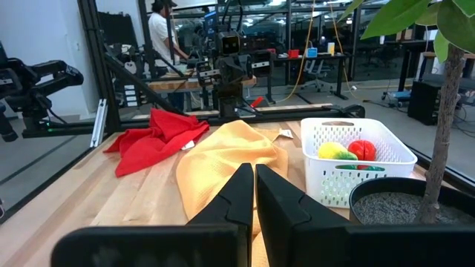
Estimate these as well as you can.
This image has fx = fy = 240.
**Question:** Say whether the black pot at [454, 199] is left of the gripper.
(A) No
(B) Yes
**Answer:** (A) No

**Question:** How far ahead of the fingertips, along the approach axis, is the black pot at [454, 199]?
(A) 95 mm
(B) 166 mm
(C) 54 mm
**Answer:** (A) 95 mm

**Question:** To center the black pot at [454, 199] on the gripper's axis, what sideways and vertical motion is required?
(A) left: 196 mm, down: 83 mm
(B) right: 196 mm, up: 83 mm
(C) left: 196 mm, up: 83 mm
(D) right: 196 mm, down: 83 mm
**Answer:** (D) right: 196 mm, down: 83 mm

